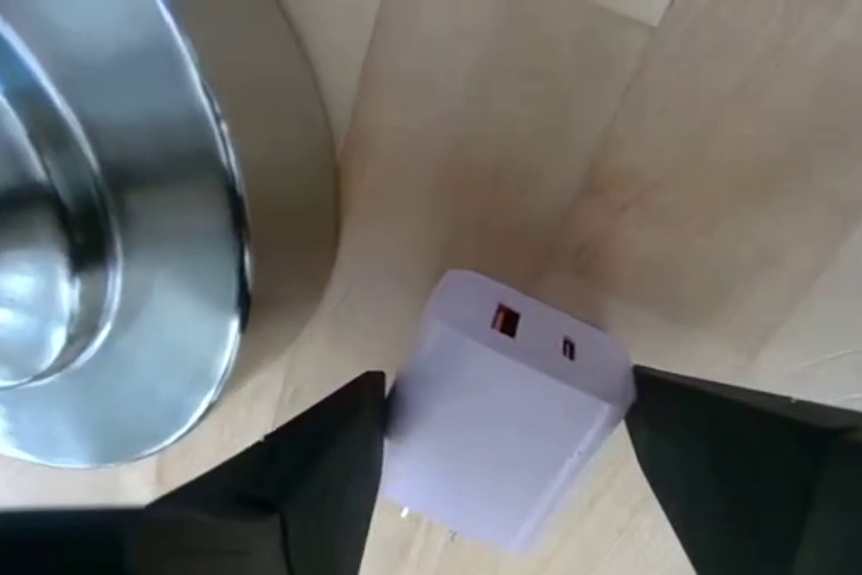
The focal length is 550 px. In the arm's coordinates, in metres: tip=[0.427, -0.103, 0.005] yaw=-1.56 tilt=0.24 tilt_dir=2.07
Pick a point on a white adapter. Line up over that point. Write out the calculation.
White adapter: at (515, 389)
Going straight down, the gripper lands at: (514, 394)
Offset right in the image: about 0.001 m
Offset up in the image: about 0.008 m
Image right, in the arm's axes = (cos(yaw), sin(yaw)) = (cos(-1.56), sin(-1.56)) = (0.011, -1.000)
Image up, in the arm's axes = (-sin(yaw), cos(yaw)) = (1.000, 0.011)
Move = offset right * image right + offset up * image up = 0.001 * (0.011, -1.000) + 0.008 * (1.000, 0.011) = (0.008, -0.001) m
Target = tip + move = (0.427, -0.103) + (0.008, -0.001) = (0.435, -0.104) m
Distance to move = sqrt(0.008^2 + (-0.001)^2) = 0.008 m
Lined up to begin with (within 0.02 m)? 0.008 < 0.02, so yes
